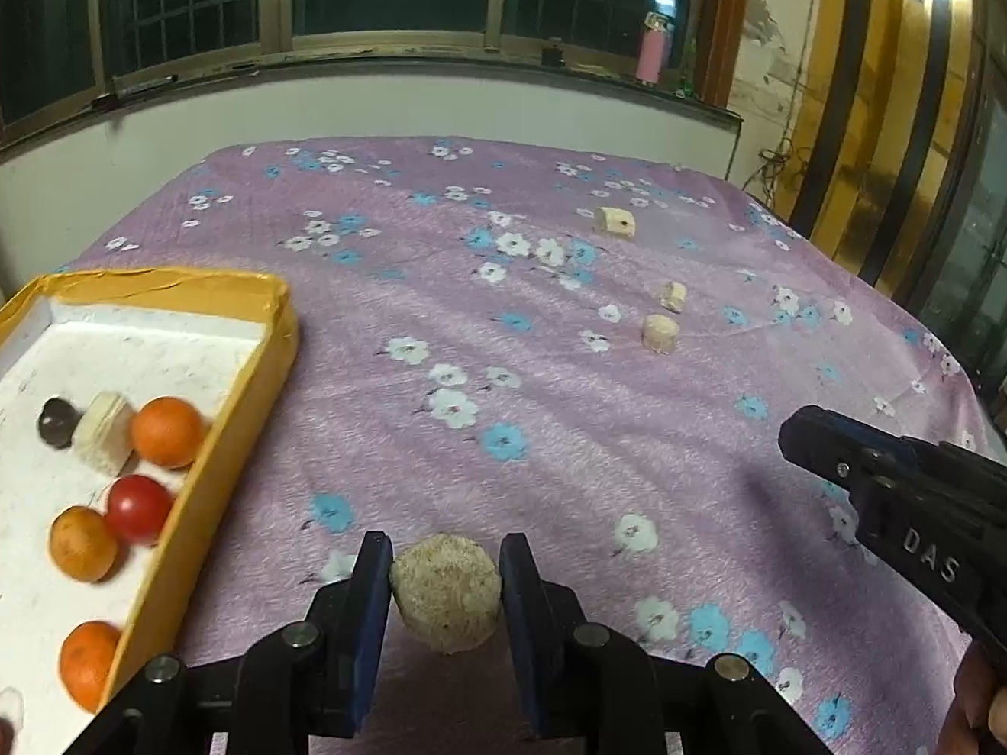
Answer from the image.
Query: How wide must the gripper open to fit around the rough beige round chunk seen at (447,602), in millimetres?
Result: 25 mm
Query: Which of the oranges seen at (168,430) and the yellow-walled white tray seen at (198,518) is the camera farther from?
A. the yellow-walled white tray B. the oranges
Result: B
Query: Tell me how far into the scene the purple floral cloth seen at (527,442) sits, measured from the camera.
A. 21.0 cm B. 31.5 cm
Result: A
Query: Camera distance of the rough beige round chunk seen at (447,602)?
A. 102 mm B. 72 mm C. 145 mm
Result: A
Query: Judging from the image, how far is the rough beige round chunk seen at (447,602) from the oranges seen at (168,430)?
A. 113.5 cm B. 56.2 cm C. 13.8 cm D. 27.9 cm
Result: C
